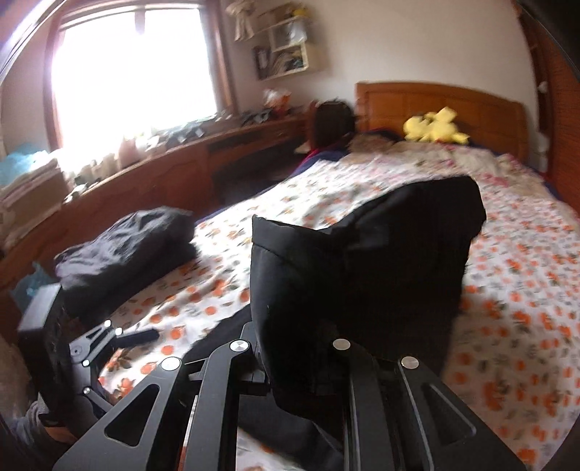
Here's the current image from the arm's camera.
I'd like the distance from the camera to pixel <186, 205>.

45 inches.

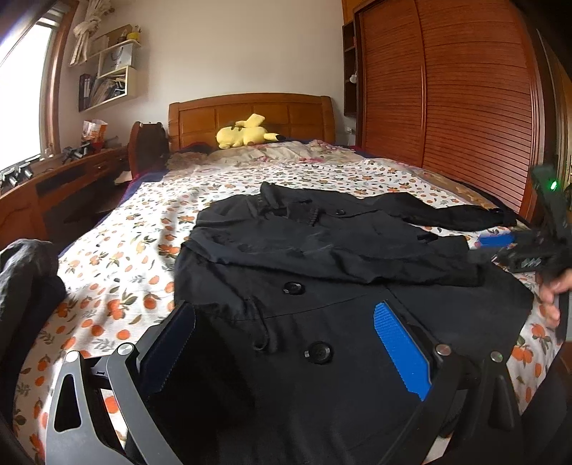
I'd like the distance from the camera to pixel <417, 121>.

40 inches.

